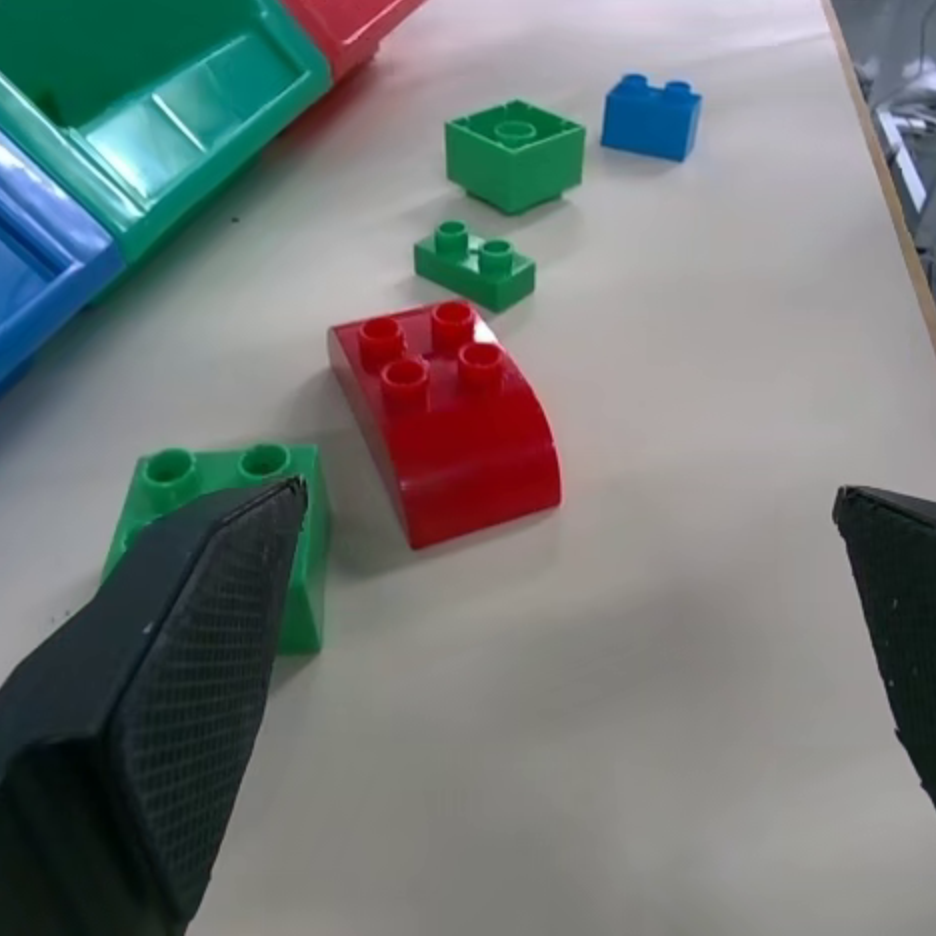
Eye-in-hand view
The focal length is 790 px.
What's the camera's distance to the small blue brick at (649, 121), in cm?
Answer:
~26.7 centimeters
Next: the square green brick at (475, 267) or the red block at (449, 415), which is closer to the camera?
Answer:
the red block
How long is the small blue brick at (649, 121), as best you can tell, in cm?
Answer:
~3.2 centimeters
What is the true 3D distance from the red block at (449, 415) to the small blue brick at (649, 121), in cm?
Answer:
~17.0 centimeters
